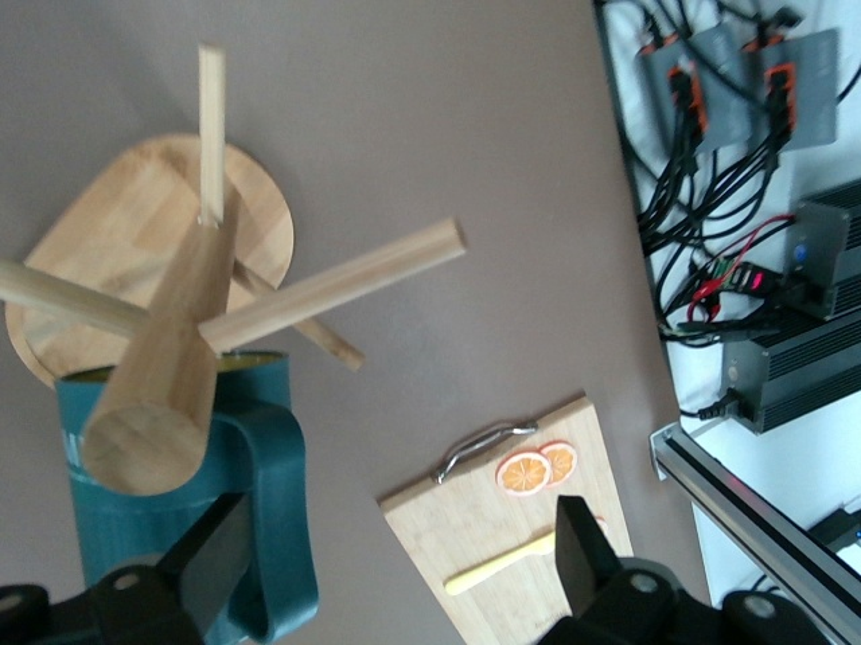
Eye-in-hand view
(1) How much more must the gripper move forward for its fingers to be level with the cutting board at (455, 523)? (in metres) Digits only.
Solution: 0.362
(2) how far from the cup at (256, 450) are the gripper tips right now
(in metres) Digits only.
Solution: 0.051
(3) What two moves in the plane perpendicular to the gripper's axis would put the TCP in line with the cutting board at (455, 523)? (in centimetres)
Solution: right 3.1; down 17.3
